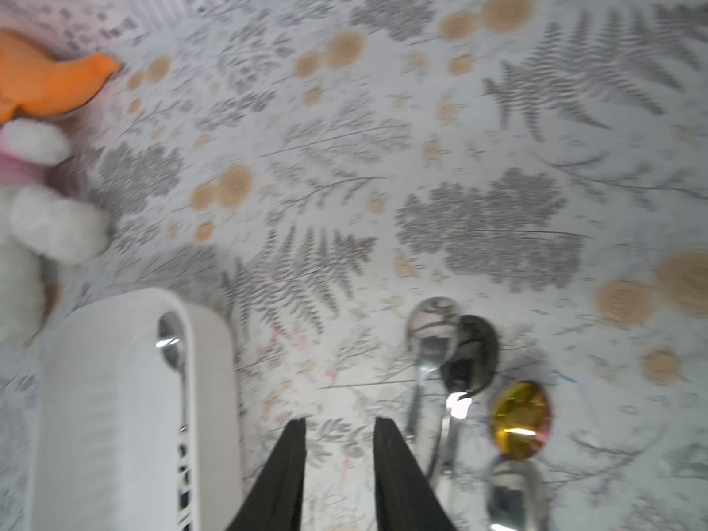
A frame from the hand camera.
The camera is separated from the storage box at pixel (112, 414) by 27.9 centimetres.
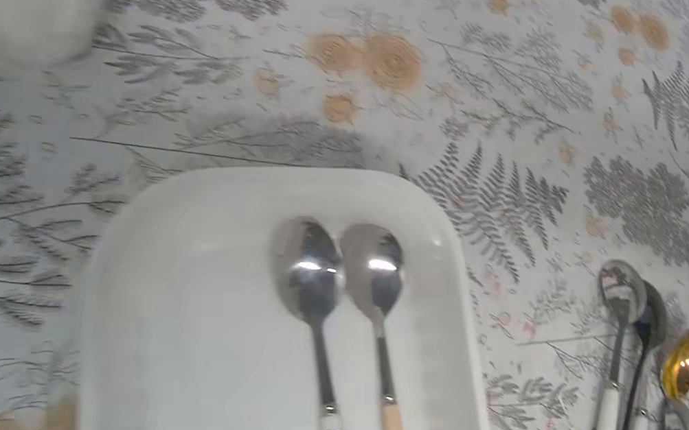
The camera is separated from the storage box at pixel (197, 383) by 25.7 centimetres.
